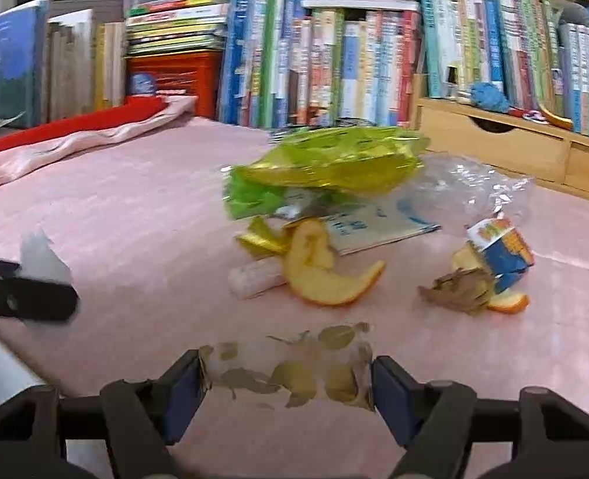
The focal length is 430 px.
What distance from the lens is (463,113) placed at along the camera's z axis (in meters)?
0.630

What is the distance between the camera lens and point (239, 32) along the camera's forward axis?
0.742 m

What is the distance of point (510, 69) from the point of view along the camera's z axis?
62.2 cm

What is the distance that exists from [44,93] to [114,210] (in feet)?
1.370

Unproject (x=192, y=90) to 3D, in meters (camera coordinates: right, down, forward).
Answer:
(-0.197, -0.291, 0.801)

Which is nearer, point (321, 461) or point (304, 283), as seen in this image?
point (321, 461)

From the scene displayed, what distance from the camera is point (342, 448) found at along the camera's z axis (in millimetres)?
180

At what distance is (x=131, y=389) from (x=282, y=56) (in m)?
0.762

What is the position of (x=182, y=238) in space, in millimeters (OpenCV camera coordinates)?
(-94, -1, 359)

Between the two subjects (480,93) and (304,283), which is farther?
(480,93)

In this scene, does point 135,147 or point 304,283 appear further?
point 135,147

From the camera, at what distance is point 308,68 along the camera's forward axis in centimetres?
75.2

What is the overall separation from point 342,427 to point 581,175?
0.595m

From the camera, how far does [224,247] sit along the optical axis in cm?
34.7

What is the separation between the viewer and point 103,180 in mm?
491

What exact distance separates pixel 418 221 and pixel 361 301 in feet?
0.468

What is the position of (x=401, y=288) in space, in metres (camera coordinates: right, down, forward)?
(0.076, 0.034, 0.304)

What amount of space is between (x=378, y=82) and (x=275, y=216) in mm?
433

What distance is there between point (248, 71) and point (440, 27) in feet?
1.172

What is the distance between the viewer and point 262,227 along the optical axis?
1.046 feet

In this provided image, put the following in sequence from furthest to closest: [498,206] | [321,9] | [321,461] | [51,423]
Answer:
[321,9] → [498,206] → [321,461] → [51,423]

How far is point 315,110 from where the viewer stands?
0.780m

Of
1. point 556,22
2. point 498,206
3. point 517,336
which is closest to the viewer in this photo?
point 517,336
